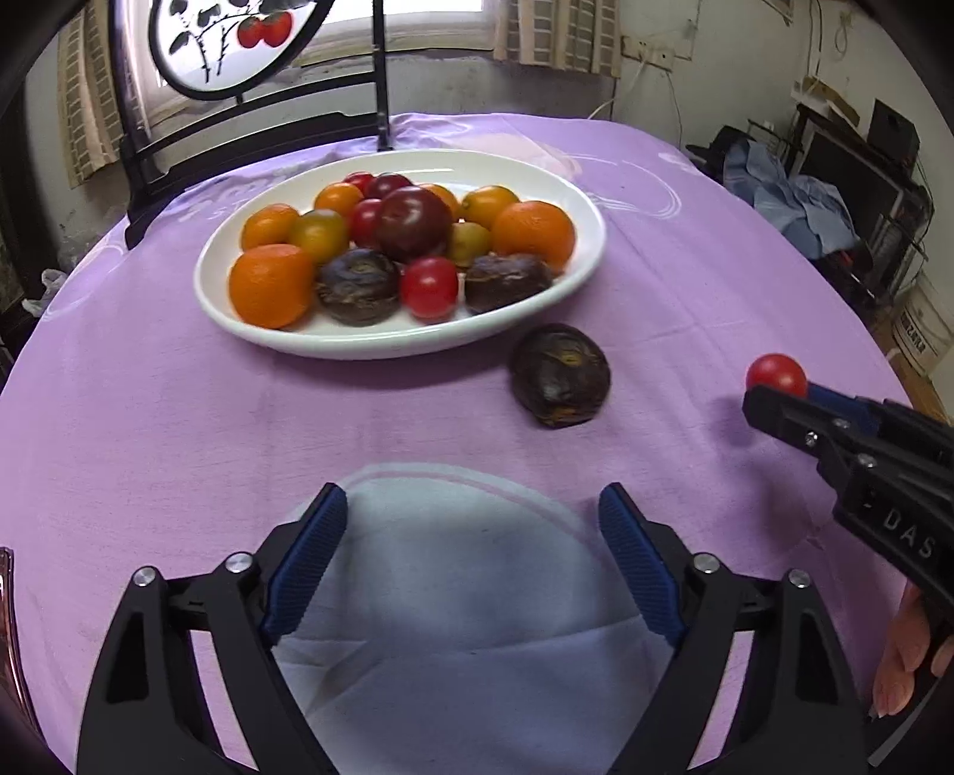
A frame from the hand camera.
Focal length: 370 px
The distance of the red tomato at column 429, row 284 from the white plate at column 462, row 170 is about 7.2 in.
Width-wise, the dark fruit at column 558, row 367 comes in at 1.7 in.
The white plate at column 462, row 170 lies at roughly 10.7 in from the camera.
